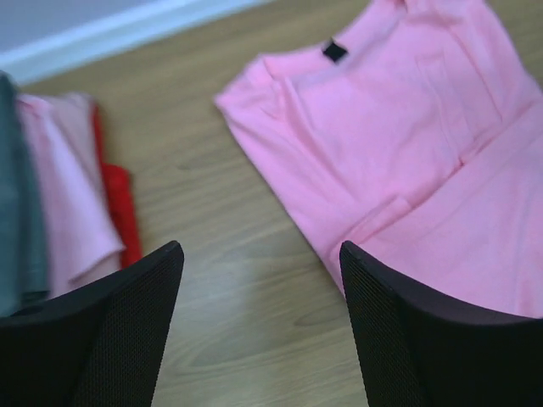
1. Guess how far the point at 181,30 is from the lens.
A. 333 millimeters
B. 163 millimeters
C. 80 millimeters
A
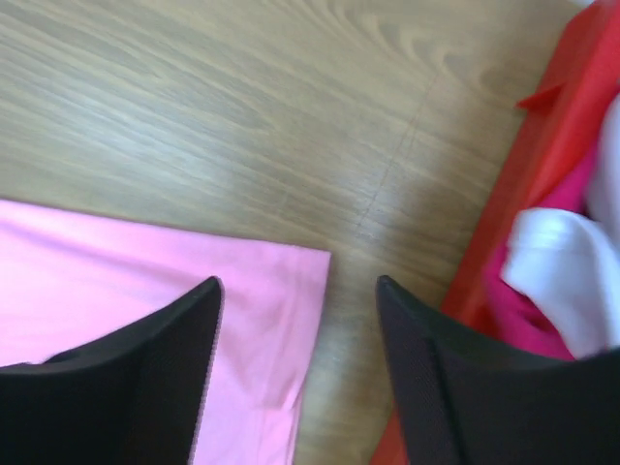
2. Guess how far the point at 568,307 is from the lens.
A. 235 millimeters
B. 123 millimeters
B
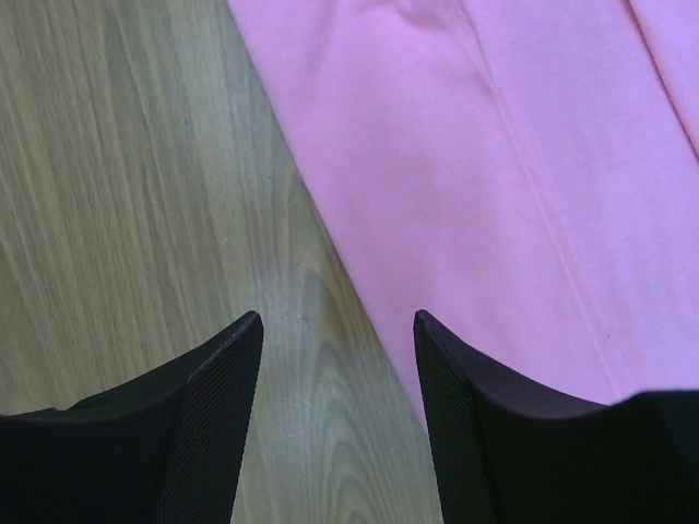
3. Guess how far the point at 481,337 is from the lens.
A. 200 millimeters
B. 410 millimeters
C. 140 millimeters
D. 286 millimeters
A
